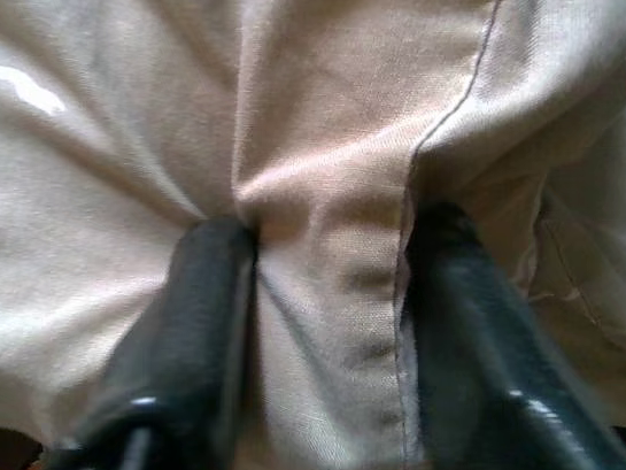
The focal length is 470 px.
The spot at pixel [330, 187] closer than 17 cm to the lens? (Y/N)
Y.
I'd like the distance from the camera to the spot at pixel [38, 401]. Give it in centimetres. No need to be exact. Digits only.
9
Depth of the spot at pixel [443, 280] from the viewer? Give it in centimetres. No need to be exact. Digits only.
7
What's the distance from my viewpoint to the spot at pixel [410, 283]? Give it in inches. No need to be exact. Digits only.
3
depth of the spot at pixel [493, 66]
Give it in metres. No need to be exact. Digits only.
0.07
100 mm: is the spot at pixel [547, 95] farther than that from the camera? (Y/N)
N.
